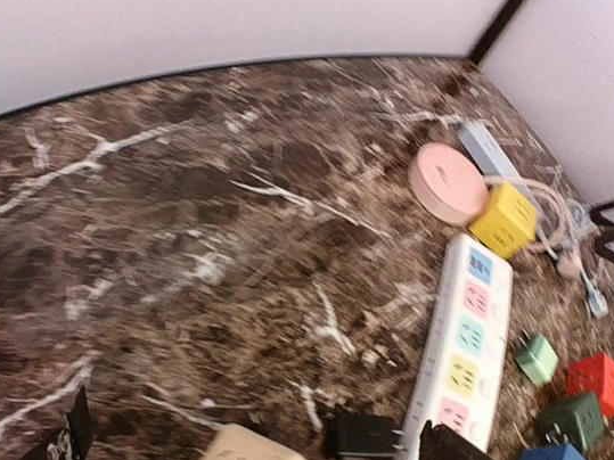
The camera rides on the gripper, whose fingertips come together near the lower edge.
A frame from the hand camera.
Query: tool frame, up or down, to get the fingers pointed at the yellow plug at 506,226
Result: To aim directly at the yellow plug at 506,226, the end effector must shift, in its own frame, down.
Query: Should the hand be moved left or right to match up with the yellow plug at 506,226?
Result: The yellow plug at 506,226? right.
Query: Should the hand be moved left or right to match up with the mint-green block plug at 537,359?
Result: The mint-green block plug at 537,359? right.
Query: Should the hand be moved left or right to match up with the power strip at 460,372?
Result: The power strip at 460,372? right.
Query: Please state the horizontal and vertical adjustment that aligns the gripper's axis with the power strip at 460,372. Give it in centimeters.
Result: Shift 17.9 cm to the right and 13.2 cm down.
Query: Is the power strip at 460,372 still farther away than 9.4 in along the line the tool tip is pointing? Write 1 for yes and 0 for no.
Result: 0
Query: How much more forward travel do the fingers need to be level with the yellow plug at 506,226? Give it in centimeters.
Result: 29.6 cm along the approach axis.
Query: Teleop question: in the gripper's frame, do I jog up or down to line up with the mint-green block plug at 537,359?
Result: Move the gripper down.
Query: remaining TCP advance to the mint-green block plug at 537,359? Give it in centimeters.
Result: Looks like 18.9 cm.
